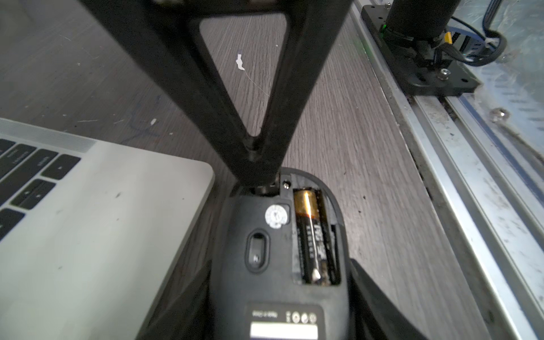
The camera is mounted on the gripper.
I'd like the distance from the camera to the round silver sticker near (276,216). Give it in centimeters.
It's 8.3 cm away.
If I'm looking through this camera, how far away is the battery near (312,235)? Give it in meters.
Somewhere near 0.080 m.
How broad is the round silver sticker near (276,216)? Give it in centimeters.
Best guess: 1.1 cm.
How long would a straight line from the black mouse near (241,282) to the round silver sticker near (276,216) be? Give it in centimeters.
Around 2.7 cm, point to point.
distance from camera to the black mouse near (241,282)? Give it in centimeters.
Looks like 7.0 cm.
